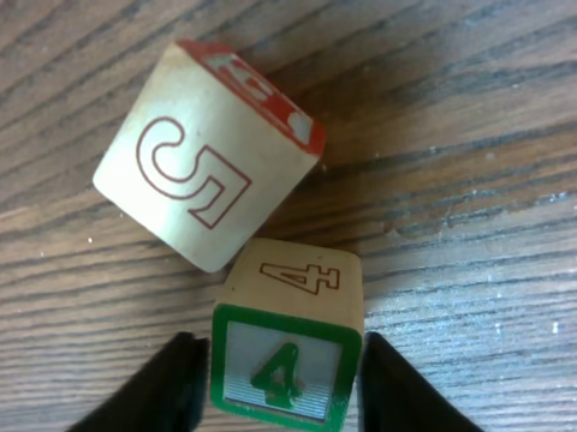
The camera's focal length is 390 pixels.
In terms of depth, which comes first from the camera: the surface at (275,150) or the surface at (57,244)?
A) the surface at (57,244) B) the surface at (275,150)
B)
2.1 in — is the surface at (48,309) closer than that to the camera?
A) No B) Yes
A)
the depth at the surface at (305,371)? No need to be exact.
3 in
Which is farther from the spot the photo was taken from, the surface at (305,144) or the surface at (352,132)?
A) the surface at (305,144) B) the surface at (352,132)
B)
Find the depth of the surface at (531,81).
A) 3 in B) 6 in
A)
